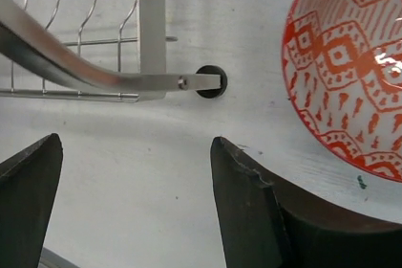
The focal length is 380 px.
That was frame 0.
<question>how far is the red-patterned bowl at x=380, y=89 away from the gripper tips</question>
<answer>Approximately 14.4 cm.</answer>
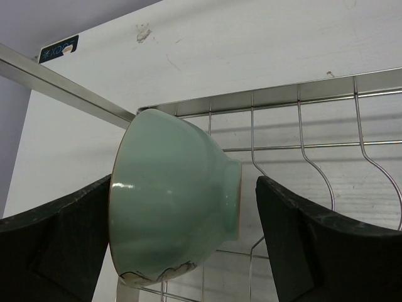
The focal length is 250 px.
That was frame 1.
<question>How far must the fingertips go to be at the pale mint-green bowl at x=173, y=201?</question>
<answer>The fingertips are 3.0 cm from the pale mint-green bowl at x=173, y=201.</answer>
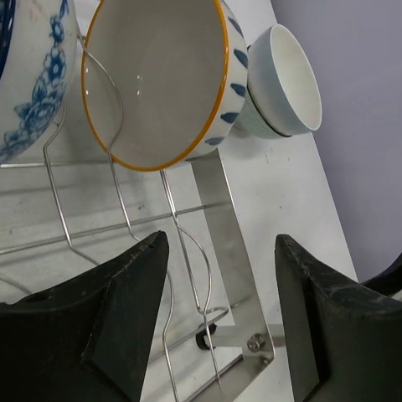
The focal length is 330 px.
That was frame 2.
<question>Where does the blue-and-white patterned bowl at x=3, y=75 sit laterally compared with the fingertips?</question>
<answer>Should be 5.6 cm left.</answer>
